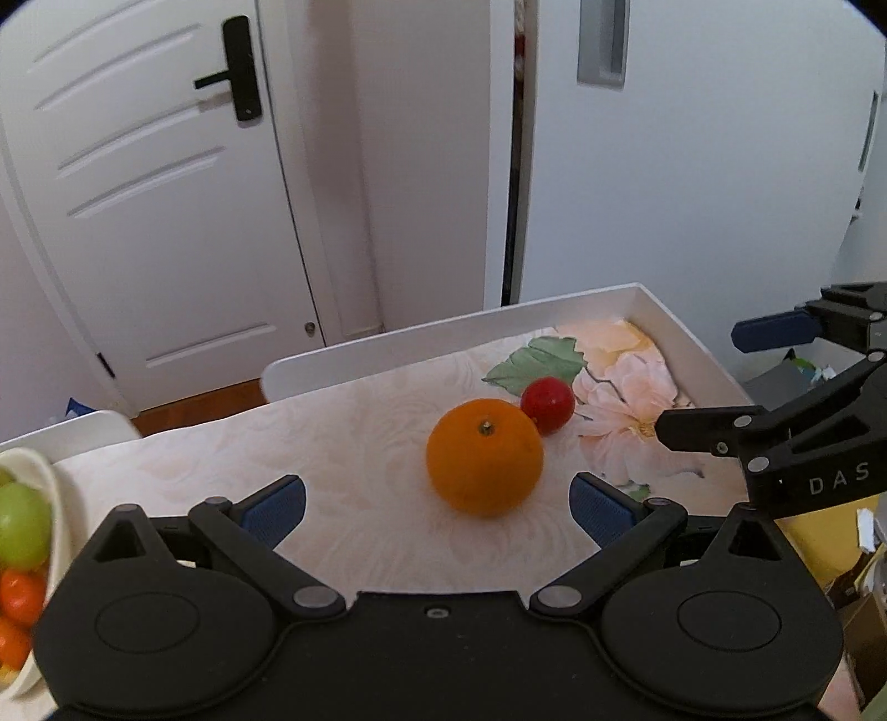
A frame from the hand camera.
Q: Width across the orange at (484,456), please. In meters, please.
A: 0.059 m
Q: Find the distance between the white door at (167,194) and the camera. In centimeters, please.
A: 81.5 cm
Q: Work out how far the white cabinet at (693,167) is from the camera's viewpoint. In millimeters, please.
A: 310 mm
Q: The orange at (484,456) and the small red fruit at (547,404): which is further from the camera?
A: The small red fruit
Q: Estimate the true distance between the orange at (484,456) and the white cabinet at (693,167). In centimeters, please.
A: 35.9 cm
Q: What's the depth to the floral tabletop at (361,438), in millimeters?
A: 243 mm
